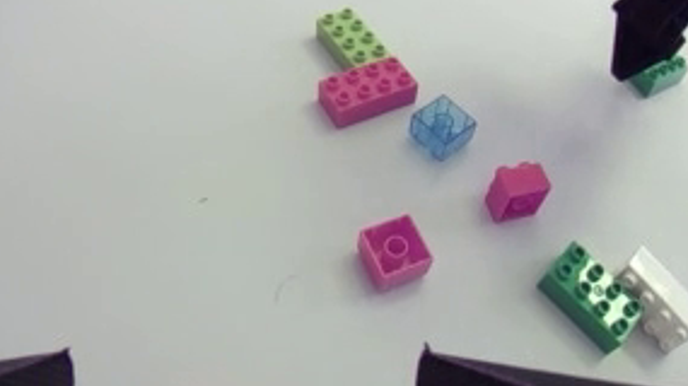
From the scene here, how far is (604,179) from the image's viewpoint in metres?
0.363

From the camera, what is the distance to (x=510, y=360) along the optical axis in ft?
0.952

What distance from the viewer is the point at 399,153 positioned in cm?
36.5

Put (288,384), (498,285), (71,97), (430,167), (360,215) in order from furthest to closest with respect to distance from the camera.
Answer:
(71,97) → (430,167) → (360,215) → (498,285) → (288,384)

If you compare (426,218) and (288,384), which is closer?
(288,384)

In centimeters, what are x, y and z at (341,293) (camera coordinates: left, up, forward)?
(0.1, -5.6, 30.7)

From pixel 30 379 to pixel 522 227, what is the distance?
308mm

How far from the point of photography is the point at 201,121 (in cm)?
37.3

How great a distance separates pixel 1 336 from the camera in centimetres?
27.6

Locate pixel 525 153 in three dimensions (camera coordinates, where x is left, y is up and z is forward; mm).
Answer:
(-128, 28, 371)

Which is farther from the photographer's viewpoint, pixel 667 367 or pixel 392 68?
pixel 392 68

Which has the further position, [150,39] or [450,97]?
[150,39]

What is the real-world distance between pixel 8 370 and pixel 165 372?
0.713 ft

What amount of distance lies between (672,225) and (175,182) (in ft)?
1.149

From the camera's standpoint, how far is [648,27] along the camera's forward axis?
284 mm

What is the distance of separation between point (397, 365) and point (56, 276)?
0.210 m

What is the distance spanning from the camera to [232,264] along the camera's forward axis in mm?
314

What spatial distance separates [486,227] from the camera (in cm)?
33.7

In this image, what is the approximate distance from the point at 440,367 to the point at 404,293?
8.16 inches

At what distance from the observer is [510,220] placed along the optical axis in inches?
13.38

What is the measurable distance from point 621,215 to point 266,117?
0.258 meters

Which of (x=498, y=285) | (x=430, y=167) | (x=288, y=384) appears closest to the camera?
(x=288, y=384)

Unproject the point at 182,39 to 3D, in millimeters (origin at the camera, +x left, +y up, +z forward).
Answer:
(128, 126, 421)
